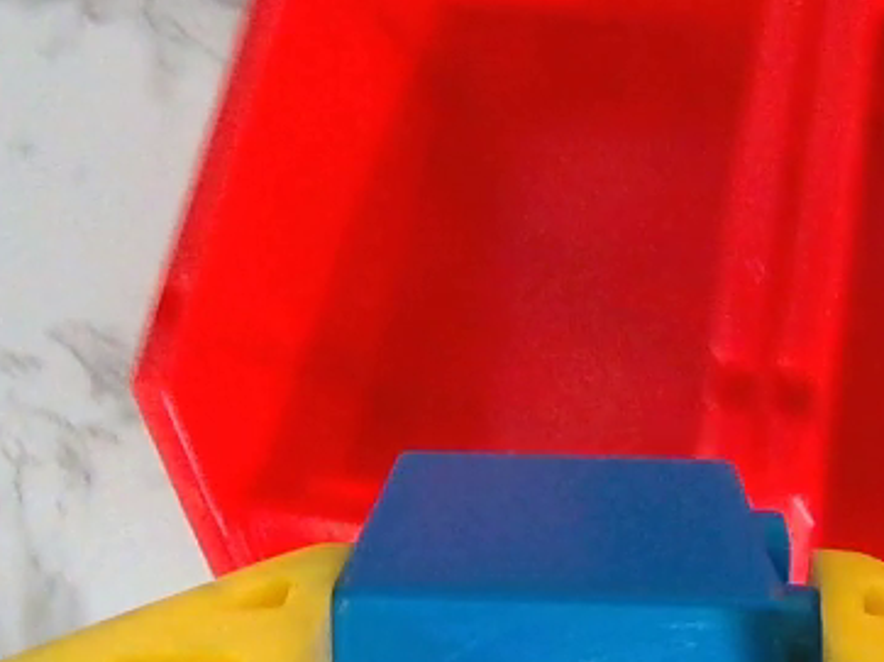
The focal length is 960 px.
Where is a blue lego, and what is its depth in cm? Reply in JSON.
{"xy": [572, 633], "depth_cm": 8.1}
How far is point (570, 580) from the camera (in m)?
0.08
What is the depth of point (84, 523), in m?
0.27
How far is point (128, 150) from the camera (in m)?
0.30
